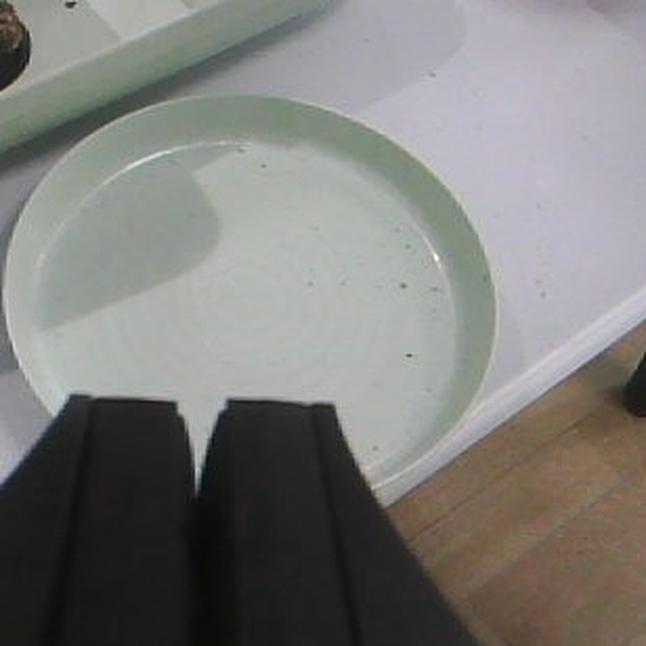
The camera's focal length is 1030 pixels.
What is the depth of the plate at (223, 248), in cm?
38.8
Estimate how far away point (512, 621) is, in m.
1.115
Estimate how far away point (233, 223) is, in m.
0.418
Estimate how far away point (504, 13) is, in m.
0.509
